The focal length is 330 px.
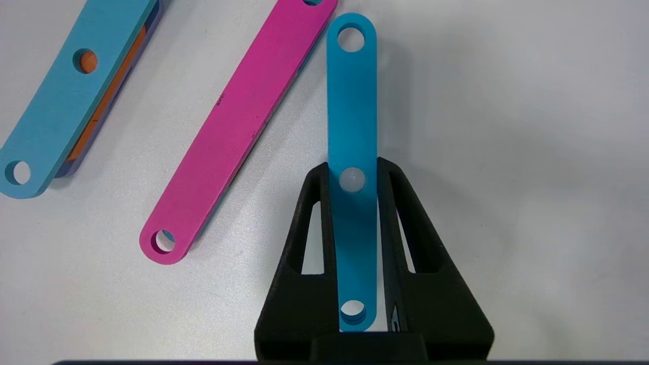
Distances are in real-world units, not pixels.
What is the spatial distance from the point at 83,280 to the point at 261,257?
0.256ft

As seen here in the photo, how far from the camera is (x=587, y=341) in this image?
5.73 inches

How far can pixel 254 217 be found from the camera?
140mm

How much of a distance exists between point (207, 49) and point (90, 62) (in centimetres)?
4.4

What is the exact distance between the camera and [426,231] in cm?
9.8

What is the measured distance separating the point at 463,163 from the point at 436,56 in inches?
1.83

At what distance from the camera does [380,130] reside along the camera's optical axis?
138mm

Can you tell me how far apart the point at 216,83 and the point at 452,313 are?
0.394 ft

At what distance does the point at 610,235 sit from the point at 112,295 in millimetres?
219

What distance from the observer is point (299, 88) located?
0.137 meters

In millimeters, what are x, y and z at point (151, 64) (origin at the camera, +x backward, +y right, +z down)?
(-136, -73, -51)

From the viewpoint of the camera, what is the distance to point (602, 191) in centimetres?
14.2

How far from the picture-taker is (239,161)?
0.419 feet

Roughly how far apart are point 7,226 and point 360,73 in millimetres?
161

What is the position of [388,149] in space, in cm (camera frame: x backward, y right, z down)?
(-13.9, 2.6, -1.6)

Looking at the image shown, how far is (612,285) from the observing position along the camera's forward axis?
0.144m

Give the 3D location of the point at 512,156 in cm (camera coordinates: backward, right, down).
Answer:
(-14.0, 7.9, -1.3)

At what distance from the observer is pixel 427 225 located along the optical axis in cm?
9.9
